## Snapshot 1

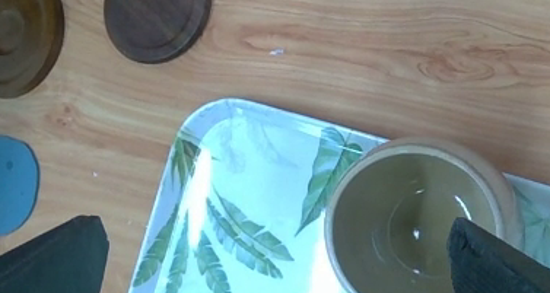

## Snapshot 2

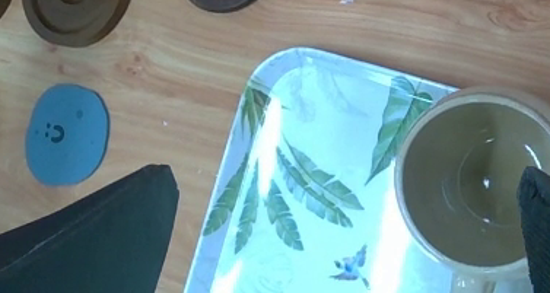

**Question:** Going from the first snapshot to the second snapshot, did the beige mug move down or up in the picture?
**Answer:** up

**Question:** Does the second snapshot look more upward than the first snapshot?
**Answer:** no

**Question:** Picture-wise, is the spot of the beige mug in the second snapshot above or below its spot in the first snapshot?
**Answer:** above

